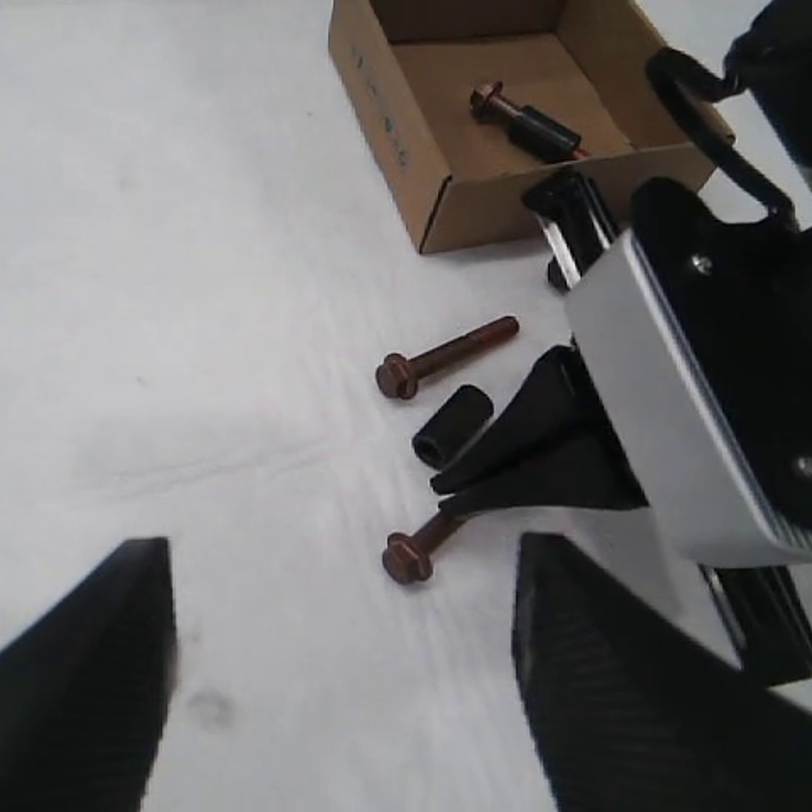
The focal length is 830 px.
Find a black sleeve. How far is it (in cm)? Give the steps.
Location: (450, 427)
Edges: (420, 459), (484, 394)
Span in the image = sqrt((484 - 420)**2 + (459 - 394)**2) = 91 px
True span ~ 3.8 cm
Depth = focal length * true span / span in the image = 830 * 3.8 / 91 = 34.7 cm
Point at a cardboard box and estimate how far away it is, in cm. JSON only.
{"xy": [401, 117], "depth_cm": 38.3}
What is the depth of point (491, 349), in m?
0.369
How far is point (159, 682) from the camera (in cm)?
9.3
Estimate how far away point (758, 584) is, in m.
0.226
